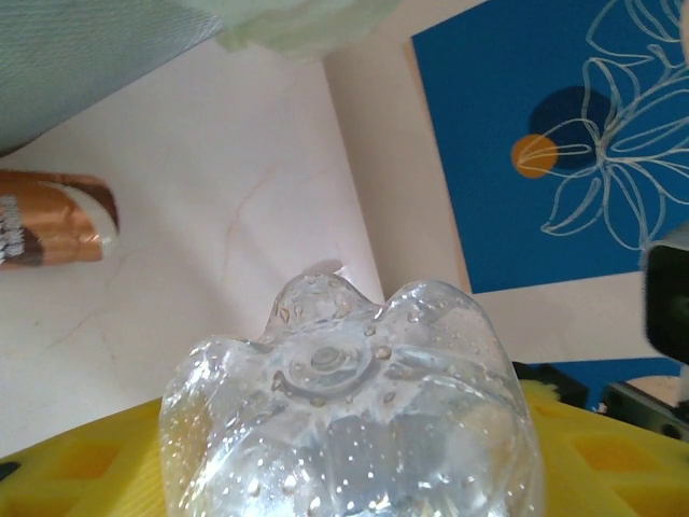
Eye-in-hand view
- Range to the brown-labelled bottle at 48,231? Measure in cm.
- 23.9 cm
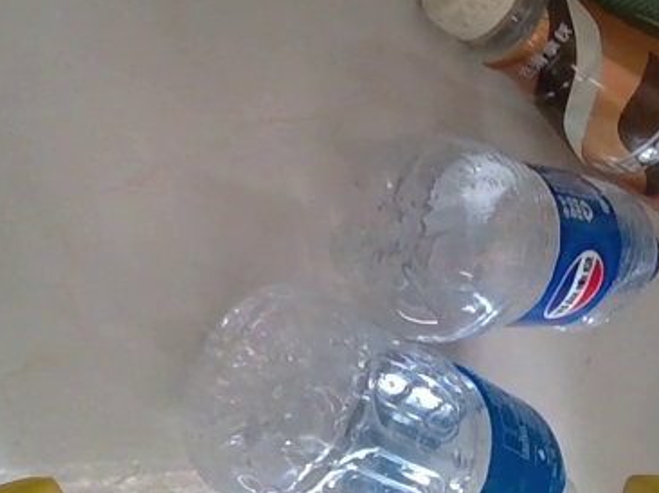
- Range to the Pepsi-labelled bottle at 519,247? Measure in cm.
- 20.4 cm
